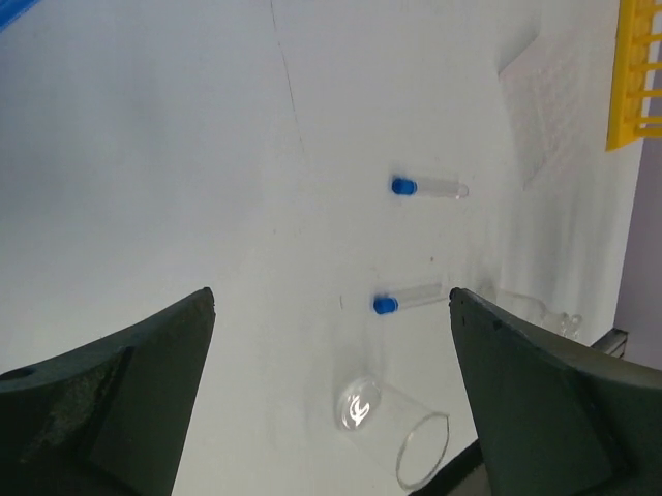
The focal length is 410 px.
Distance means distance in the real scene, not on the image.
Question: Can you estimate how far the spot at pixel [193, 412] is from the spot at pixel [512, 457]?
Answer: 201 mm

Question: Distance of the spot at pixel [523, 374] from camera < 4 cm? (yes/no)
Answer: no

